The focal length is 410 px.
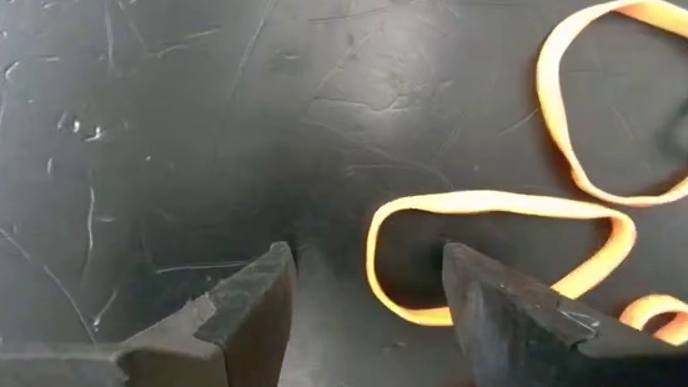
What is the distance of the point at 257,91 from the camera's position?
0.10 metres

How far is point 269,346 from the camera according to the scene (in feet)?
0.26

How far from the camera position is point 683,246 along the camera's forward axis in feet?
0.39

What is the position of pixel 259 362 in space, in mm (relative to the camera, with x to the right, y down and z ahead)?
(-16, 31, 74)

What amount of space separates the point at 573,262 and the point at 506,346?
0.05m

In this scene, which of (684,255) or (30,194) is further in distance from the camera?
(684,255)

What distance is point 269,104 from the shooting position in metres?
0.10

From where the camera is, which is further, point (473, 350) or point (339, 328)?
point (339, 328)

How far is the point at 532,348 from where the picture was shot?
0.07 m

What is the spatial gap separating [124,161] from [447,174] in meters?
0.08

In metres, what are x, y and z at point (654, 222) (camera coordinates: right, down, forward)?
(0.089, 0.008, 0.117)

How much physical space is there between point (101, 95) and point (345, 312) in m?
0.08

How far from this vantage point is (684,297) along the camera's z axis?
0.396 feet

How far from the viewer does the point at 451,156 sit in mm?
109

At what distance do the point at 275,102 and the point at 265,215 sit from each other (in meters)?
0.03

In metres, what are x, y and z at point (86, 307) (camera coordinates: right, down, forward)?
(-0.067, 0.030, 0.102)

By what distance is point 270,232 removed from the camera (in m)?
0.10

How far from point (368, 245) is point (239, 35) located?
0.207 feet

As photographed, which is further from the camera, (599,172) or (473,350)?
(599,172)

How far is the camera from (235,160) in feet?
0.34

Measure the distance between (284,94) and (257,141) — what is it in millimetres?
14
